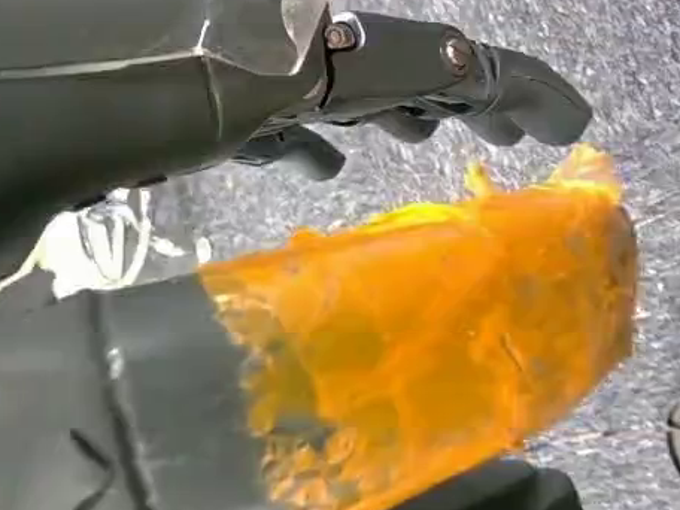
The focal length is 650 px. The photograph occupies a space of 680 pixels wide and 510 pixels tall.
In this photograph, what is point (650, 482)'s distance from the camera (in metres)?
0.533

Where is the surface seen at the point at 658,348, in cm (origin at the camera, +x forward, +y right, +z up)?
(53.0, 27.5, -8.0)

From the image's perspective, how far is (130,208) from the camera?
1.116m

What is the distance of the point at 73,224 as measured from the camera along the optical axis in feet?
3.718

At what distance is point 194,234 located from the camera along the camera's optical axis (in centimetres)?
107.6

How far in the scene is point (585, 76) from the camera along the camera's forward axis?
1.947 ft

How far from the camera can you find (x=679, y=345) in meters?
0.517

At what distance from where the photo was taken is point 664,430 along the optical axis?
525mm

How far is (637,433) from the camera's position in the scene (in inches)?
21.40

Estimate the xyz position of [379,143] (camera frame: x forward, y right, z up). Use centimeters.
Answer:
(78.8, 4.9, 13.3)

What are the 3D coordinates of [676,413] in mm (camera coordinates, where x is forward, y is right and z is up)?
(509, 282, -133)

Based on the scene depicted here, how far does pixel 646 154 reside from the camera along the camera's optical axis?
0.546 meters
